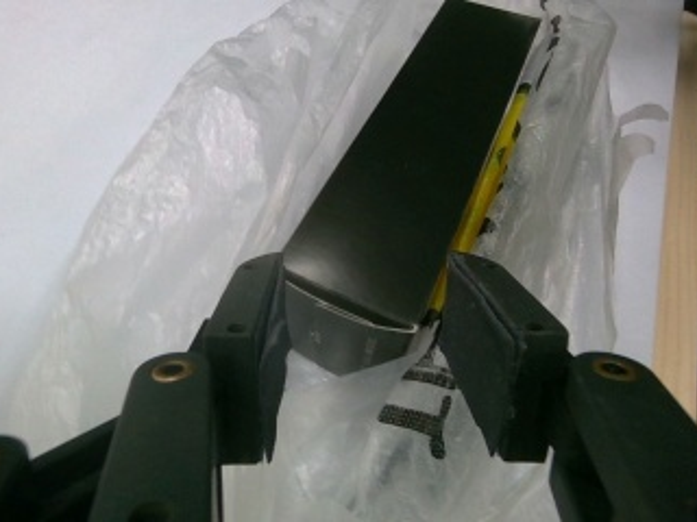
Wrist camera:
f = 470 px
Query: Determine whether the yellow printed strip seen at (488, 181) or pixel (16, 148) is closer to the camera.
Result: the yellow printed strip seen at (488, 181)
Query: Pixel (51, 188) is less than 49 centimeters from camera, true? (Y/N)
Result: Y
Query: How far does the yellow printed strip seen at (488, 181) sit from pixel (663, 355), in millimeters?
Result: 120 millimeters
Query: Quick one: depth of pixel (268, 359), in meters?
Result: 0.079 meters
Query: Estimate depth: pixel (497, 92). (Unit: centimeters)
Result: 20.2 centimeters
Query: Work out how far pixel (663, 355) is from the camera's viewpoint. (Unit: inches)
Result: 8.5 inches
